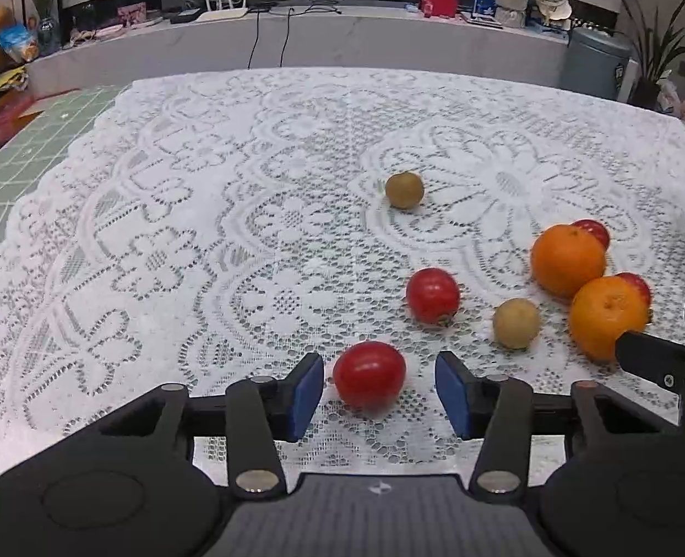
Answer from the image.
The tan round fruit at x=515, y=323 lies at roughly 7.7 inches from the camera.
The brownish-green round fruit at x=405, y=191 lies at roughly 10.9 inches from the camera.
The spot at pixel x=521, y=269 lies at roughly 9.7 inches from the camera.
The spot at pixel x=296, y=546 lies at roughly 1.8 inches from the camera.
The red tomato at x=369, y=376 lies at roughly 6.7 inches from the camera.
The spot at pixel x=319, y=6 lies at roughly 55.5 inches from the camera.
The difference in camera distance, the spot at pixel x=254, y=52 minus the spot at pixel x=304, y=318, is 46.0 inches.
